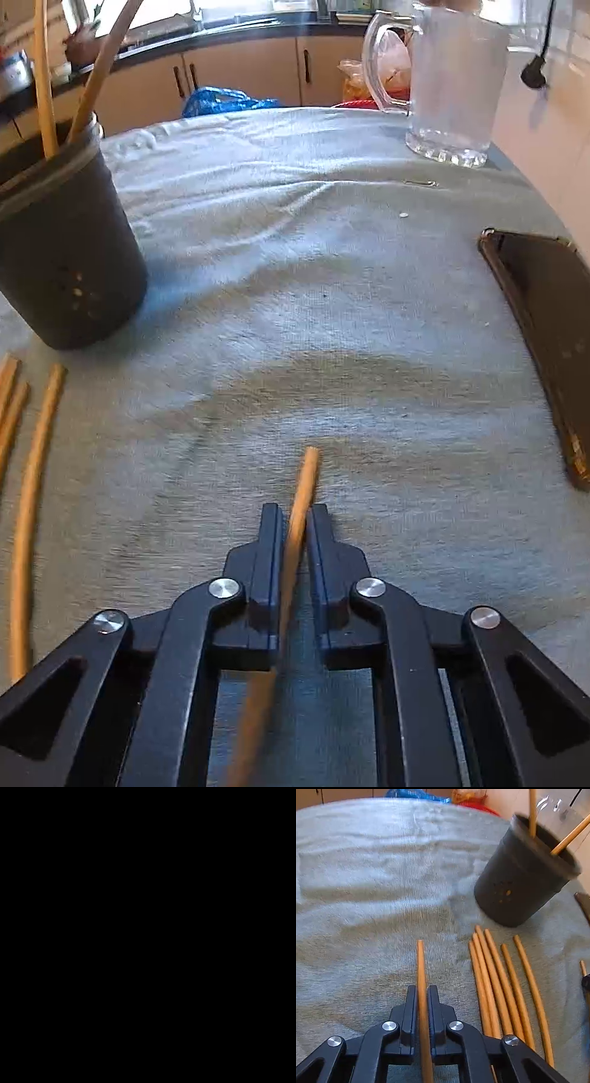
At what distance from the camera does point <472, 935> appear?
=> 17.0 centimetres
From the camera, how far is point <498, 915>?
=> 18.0 centimetres
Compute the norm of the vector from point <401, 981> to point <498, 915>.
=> 11.7 centimetres
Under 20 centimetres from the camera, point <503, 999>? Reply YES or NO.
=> YES
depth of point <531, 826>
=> 14.0 centimetres
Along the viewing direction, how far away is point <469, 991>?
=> 14.3 centimetres
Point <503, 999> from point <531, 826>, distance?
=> 17.1 centimetres
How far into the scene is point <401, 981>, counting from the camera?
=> 13.2 centimetres
